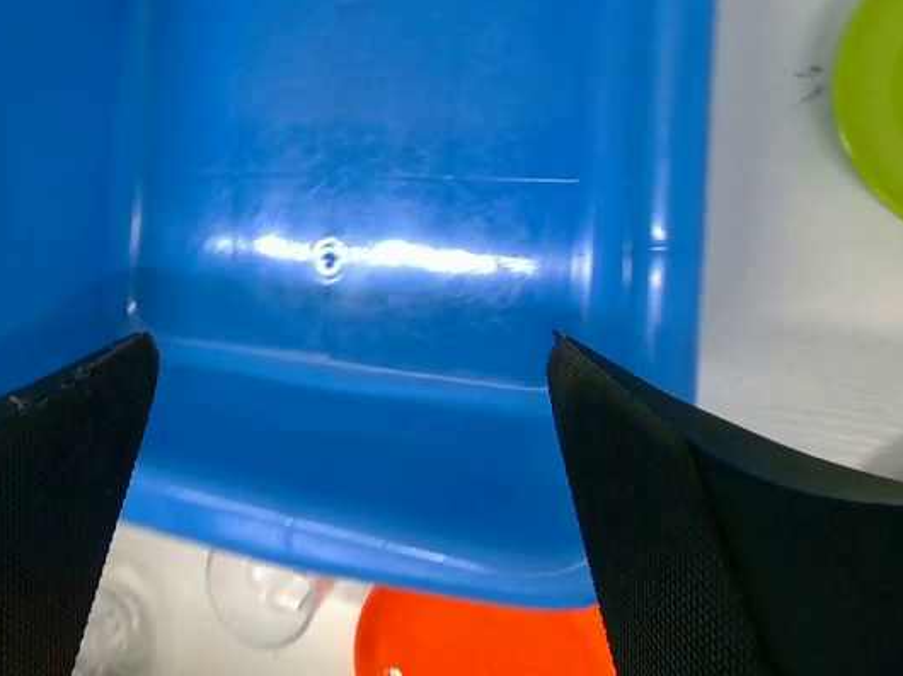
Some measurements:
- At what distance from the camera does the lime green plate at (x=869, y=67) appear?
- 0.289 m
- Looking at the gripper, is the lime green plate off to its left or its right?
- Right
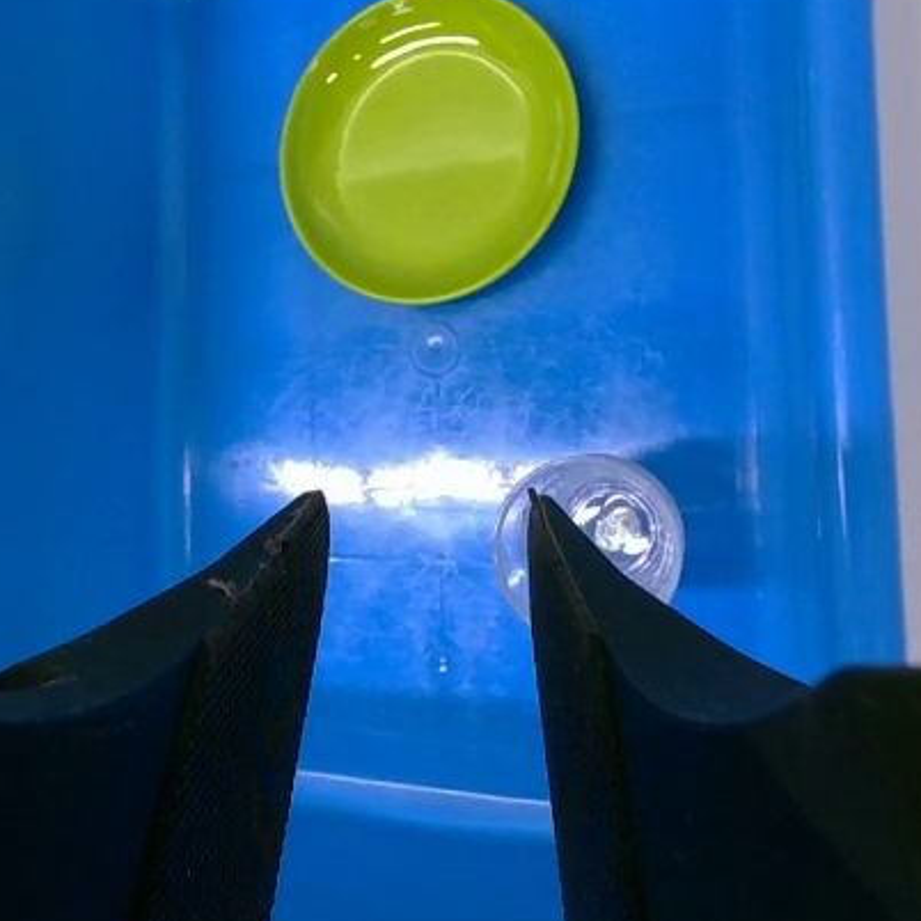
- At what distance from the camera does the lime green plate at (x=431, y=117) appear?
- 0.435 m
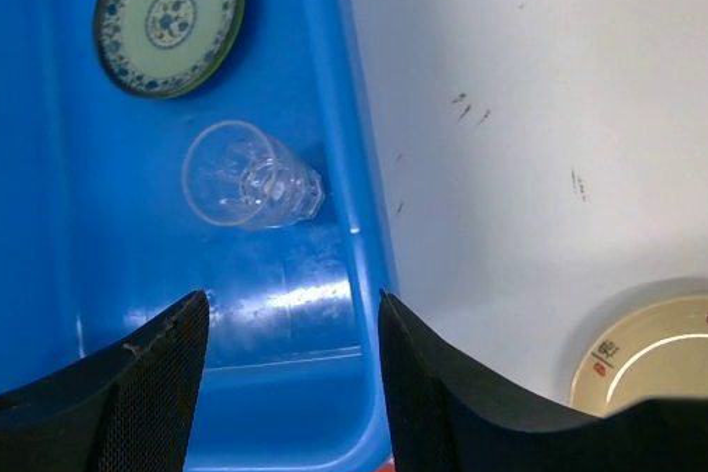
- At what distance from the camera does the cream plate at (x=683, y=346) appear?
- 0.325 m
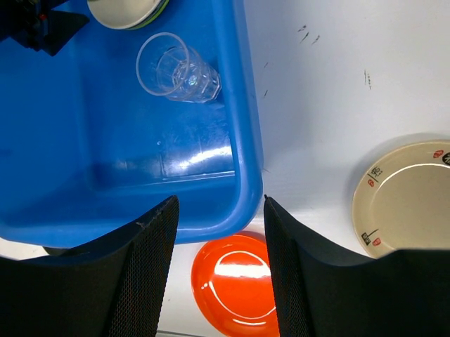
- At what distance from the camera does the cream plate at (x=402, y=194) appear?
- 0.299 m
